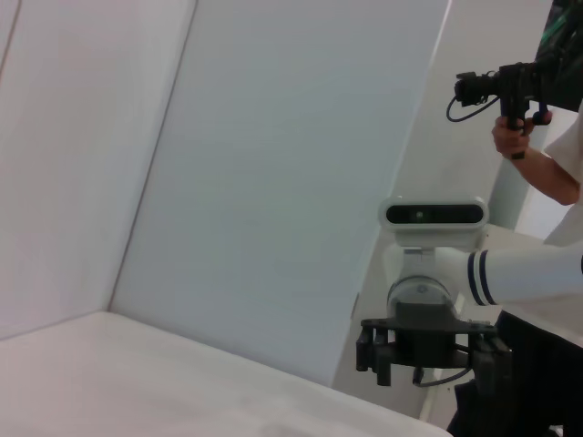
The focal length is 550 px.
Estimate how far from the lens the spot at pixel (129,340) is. The depth is 0.840 m.
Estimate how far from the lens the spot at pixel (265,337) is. The depth is 0.919 m.
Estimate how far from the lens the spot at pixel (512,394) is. The depth is 1.174 m.
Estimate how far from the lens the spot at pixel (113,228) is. The depth is 0.875 m.
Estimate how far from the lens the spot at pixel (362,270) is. The depth is 0.893 m.
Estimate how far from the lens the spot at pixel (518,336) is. The depth is 1.179 m.
